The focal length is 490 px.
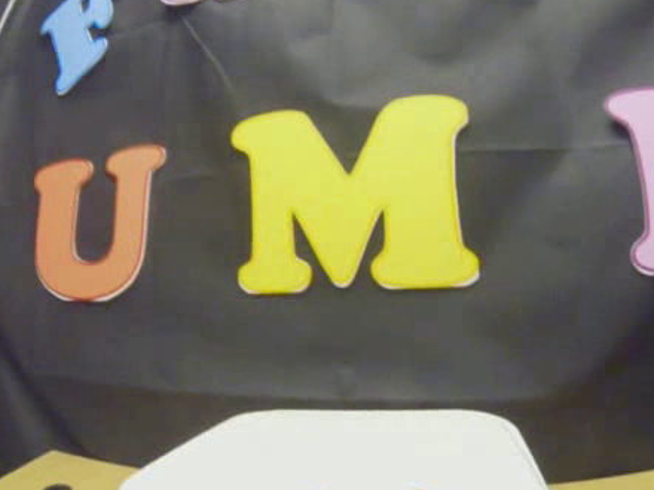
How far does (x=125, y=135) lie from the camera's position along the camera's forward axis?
0.78 metres

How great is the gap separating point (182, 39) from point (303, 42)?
0.828 feet

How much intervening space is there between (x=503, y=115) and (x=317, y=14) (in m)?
0.36

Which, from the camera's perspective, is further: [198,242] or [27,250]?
[27,250]

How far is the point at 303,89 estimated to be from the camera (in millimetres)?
693

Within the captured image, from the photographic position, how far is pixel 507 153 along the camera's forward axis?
23.71 inches

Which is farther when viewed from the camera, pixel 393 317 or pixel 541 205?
pixel 393 317

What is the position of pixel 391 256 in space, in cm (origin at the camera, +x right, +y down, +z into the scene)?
(8.8, 1.7, 64.2)

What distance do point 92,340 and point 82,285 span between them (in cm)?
11.0

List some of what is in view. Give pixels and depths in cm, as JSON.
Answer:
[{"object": "lid", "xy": [338, 478], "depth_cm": 21.3}]

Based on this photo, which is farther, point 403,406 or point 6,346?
point 6,346

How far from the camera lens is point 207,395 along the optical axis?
696mm

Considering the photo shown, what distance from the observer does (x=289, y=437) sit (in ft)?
0.92

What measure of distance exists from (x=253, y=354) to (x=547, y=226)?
18.43 inches

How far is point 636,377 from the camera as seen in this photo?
1.744ft

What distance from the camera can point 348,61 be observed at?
0.68m

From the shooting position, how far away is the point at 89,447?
757 mm

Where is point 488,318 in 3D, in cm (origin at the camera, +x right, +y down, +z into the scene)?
(21.4, 10.9, 59.8)
